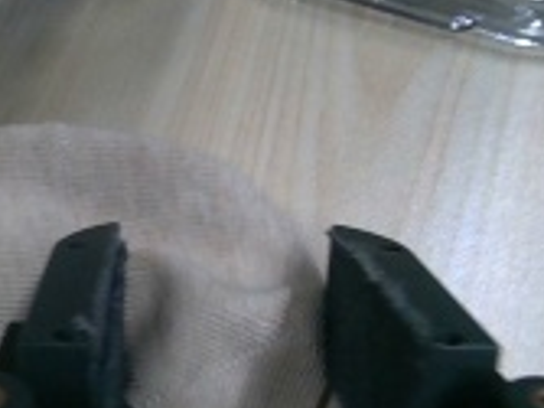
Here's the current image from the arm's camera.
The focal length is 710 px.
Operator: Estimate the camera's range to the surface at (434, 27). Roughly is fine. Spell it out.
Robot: fifteen centimetres
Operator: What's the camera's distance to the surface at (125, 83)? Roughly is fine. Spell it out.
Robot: thirteen centimetres
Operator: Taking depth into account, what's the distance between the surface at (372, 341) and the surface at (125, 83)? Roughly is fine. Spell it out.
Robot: eight centimetres
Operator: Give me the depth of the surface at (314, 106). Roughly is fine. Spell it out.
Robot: fourteen centimetres
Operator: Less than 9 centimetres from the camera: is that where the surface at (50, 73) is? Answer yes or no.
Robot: no
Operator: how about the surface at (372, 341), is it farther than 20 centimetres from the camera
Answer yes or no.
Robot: no
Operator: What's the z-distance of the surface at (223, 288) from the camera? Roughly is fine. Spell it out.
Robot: ten centimetres
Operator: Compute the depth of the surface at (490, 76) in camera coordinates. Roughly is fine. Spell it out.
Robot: fifteen centimetres
